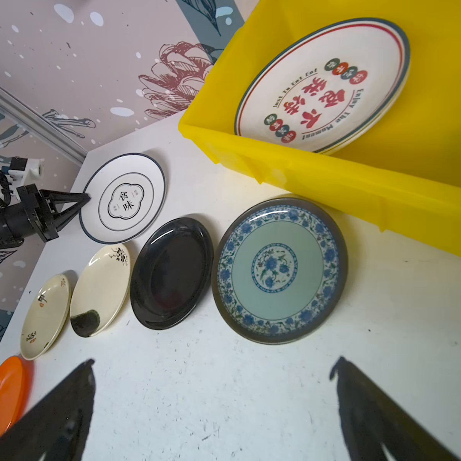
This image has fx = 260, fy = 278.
<question>right or left: where does the red-lettered plate near (329, 87) have to go to get to the black plate near (169, 281)?</question>
<answer>left</answer>
<question>If the teal-patterned plate near (280, 271) had to go to where the black plate near (169, 281) is, what would the move be in the camera's left/right, up/down and forward/back directions?</question>
<answer>13.5 centimetres left / 2.7 centimetres down / 8.8 centimetres forward</answer>
<question>Image-space vertical direction needed to move the black plate near (169, 281) onto the red-lettered plate near (329, 87): up or down?</question>
<answer>up</answer>
